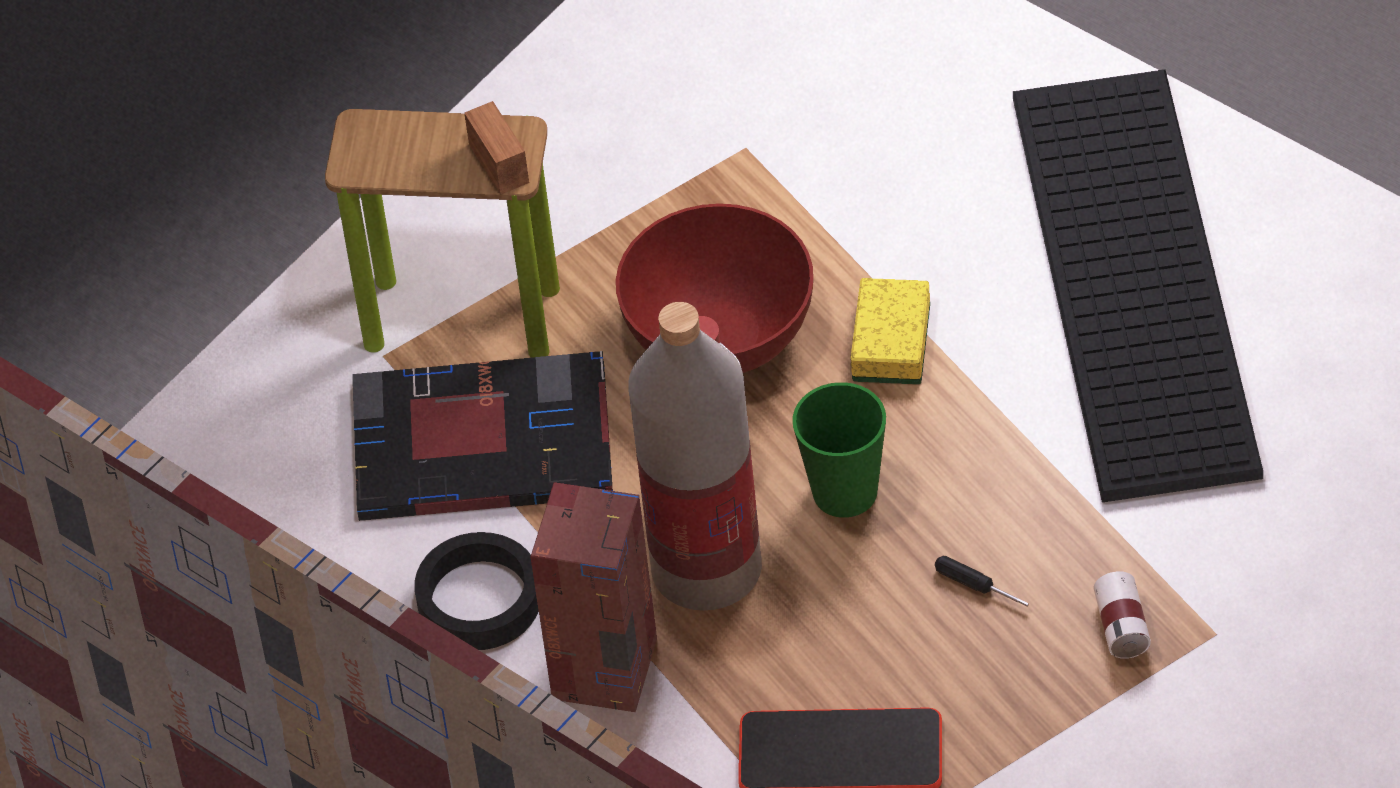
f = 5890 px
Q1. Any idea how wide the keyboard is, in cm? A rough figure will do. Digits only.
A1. 13

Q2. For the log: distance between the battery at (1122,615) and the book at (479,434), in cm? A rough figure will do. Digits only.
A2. 55

